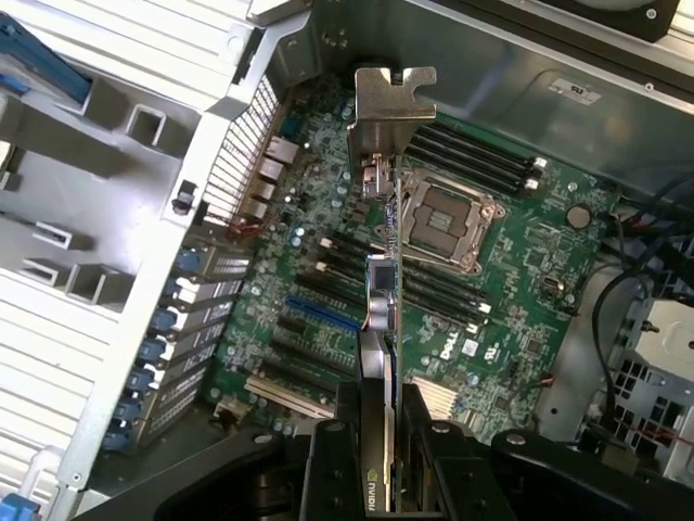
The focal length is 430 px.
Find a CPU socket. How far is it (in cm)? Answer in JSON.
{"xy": [449, 216], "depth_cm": 38.1}
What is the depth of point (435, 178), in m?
0.382
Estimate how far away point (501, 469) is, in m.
0.103
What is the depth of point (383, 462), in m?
0.135
